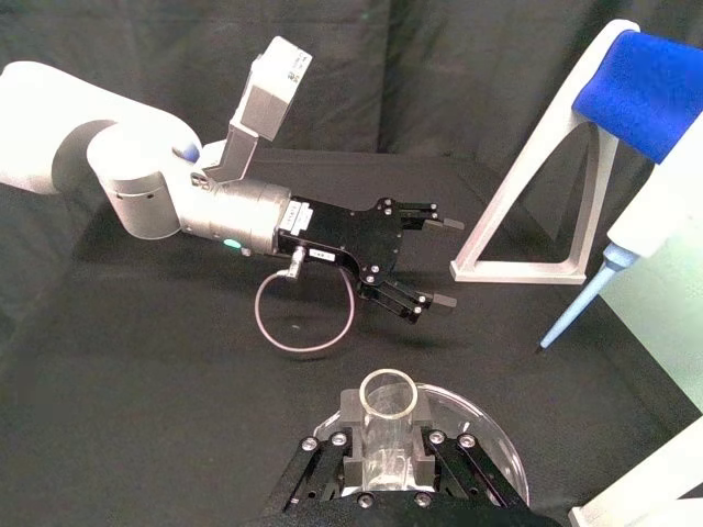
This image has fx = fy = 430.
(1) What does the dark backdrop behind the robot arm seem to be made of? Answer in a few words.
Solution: Black fabric
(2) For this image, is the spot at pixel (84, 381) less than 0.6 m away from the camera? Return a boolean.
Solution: True
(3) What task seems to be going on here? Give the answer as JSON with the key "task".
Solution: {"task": "handling a clear tube in a lab-style setup with a pipette"}
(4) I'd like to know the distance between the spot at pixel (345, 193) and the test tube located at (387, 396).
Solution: About 0.517 m
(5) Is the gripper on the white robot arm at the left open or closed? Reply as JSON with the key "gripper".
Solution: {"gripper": "open"}
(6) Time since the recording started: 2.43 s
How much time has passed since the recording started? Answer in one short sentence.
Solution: 2.43 seconds have passed since the recording started.
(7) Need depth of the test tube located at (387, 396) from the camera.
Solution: About 0.152 m
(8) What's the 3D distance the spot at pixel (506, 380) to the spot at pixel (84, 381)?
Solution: About 0.362 m
